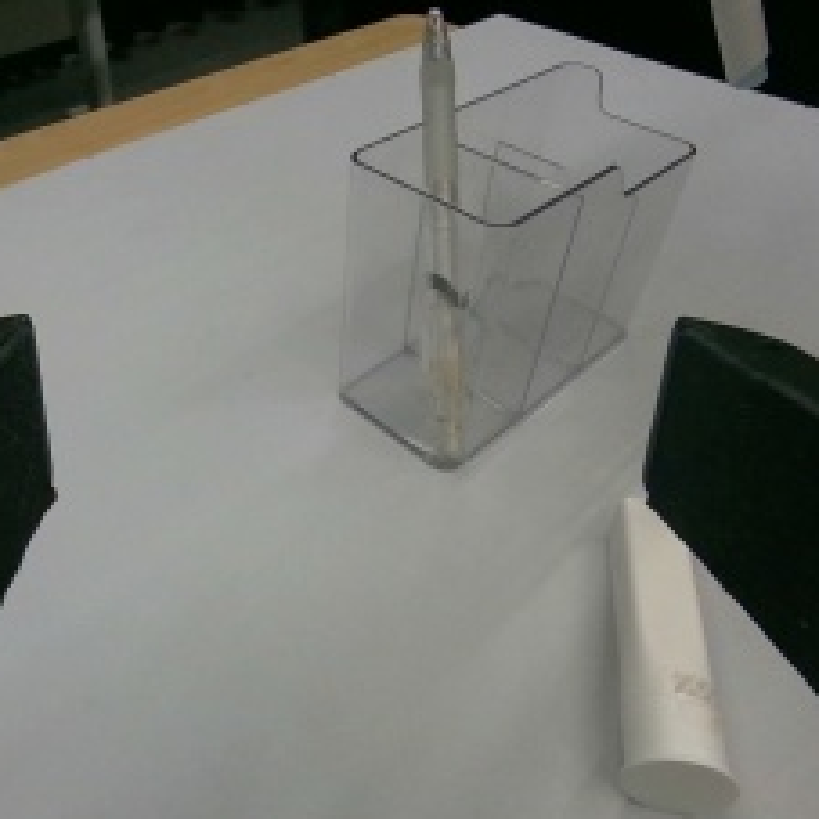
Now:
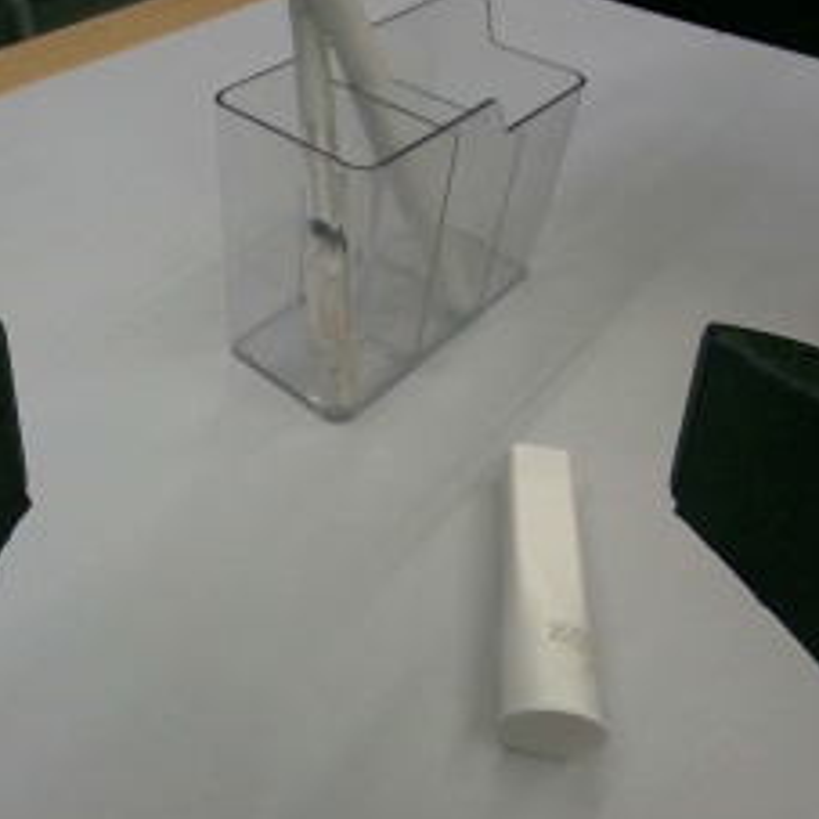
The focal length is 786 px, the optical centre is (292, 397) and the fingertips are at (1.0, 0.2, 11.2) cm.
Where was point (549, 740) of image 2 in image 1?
[677, 793]
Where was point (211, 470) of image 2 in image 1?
[320, 511]
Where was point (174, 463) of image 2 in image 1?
[283, 503]
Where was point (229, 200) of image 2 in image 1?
[350, 252]
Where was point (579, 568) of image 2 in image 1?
[700, 622]
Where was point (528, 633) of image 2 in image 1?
[652, 683]
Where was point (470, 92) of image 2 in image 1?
[582, 158]
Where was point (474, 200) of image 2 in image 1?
[589, 260]
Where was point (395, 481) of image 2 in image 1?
[503, 529]
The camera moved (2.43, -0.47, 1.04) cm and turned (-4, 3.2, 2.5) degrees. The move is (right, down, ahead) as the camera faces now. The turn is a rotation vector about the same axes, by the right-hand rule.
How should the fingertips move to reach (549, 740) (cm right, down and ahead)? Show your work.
Match in image 1: (677, 793)
Lens distortion: small
Without the rotation = (677, 793) rotated by (4, -3.2, -2.5) degrees = (628, 703)
Disparity in x = 628 − 549 = 79 px
Pixels from centre = 628 − 292 = 336 px
Depth = (focal length × move right − pixels from centre × move ahead) / disparity = (786 × 2.43 − 336 × 1.04) / 79 = (1909.98 − 349.44) / 79 = 1560.54 / 79 = 19.8 cm
Right of the camera = (x − centre x) × depth / focal length = (549 − 292) × 19.8 / 786 = 6.5 cm
Down from the camera = (y − centre y) × depth / focal length = (740 − 397) × 19.8 / 786 = 8.6 cm
From the fingertips = (right, down, depth) − fingertips = (6.5, 8.6, 19.8) − (1.0, 0.2, 11.2) = (5.5, 8.4, 8.6) cm
Would closing now pinch that exact spot? no
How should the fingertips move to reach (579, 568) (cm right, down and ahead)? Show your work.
Match in image 1: (700, 622)
Lens distortion: small
Without the rotation = (700, 622) rotated by (4, -3.2, -2.5) degrees = (648, 542)
Disparity in x = 648 − 579 = 69 px
Pixels from centre = 648 − 292 = 356 px
Depth = (focal length × move right − pixels from centre × move ahead) / disparity = (786 × 2.43 − 356 × 1.04) / 69 = (1909.98 − 370.24) / 69 = 1539.74 / 69 = 22.3 cm
Right of the camera = (x − centre x) × depth / focal length = (579 − 292) × 22.3 / 786 = 8.1 cm
Down from the camera = (y − centre y) × depth / focal length = (568 − 397) × 22.3 / 786 = 4.9 cm
From the fingertips = (right, down, depth) − fingertips = (8.1, 4.9, 22.3) − (1.0, 0.2, 11.2) = (7.1, 4.7, 11.1) cm
Would closing now pinch that exact spot? no
